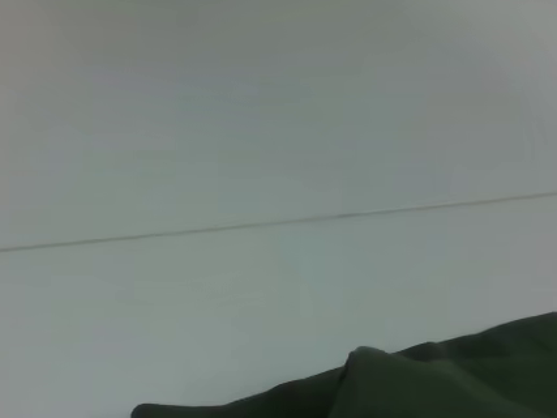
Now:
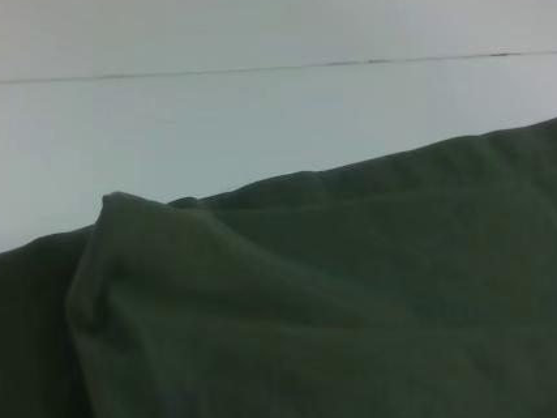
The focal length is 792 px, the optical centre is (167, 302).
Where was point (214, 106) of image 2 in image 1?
[449, 243]
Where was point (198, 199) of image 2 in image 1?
[439, 343]
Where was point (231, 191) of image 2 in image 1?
[474, 335]
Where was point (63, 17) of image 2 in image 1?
[293, 159]
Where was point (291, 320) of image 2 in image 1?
out of view
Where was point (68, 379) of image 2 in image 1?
out of view
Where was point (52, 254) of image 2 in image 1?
[295, 402]
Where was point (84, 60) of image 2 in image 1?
[315, 201]
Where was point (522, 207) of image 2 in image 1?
out of view
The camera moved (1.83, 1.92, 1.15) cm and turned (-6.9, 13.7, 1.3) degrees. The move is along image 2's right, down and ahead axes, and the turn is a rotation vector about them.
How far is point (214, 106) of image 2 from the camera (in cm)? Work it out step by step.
Match in image 1: (449, 243)
Lens distortion: small
With the camera's turn undone = (449, 243) rotated by (6.9, -13.7, -1.3) degrees = (249, 147)
Disparity in y = 147 - 106 = 41 px
Pixels from centre = 147 - 302 = -155 px
Depth = (focal length · move down - pixels from centre · move ahead) / disparity = (792 · 1.92 - (-155) · 1.15) / 41 = (1520.64 - (-178.25)) / 41 = 1698.89 / 41 = 41.4 cm
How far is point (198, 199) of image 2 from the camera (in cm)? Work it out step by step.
Match in image 1: (439, 343)
Lens distortion: small
With the camera's turn undone = (439, 343) rotated by (6.9, -13.7, -1.3) degrees = (240, 244)
Disparity in y = 244 - 199 = 45 px
Pixels from centre = 244 - 302 = -58 px
Depth = (focal length · move down - pixels from centre · move ahead) / disparity = (792 · 1.92 - (-58) · 1.15) / 45 = (1520.64 - (-66.7)) / 45 = 1587.34 / 45 = 35.3 cm
